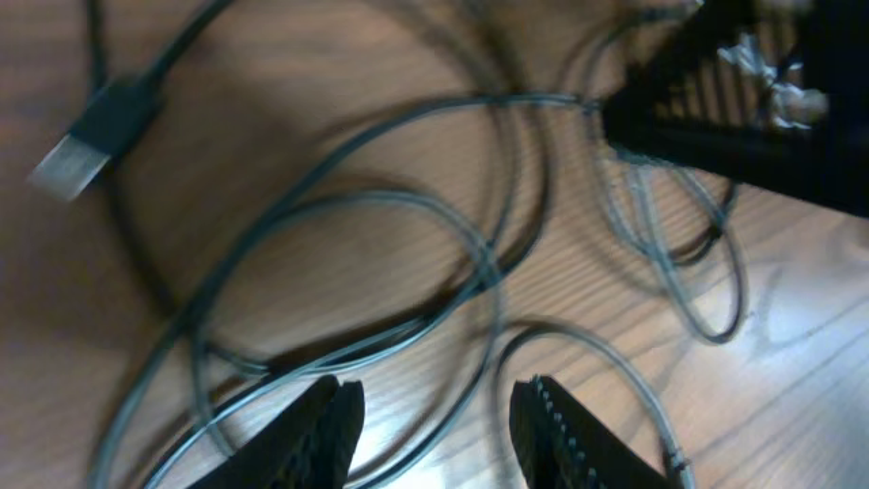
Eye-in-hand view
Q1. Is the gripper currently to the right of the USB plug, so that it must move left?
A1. yes

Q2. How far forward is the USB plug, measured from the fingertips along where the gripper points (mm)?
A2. 72

